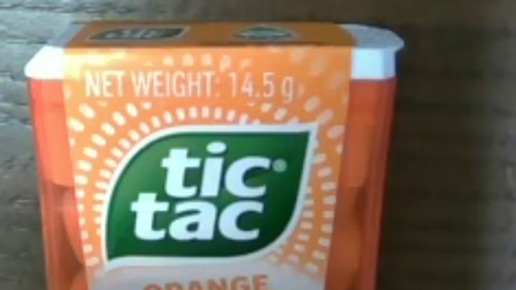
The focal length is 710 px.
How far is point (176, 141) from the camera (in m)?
0.067
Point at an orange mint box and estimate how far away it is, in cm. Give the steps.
Pixel: (214, 121)
Endpoints: (47, 258), (376, 258)
Span in pixels = 376 - 47 = 329 px
Real span ≈ 3.3 cm
Distance = focal length × real span / span in pixels = 710 × 3.3 / 329 = 7.1 cm
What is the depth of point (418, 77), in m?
0.085
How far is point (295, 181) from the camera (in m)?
0.068
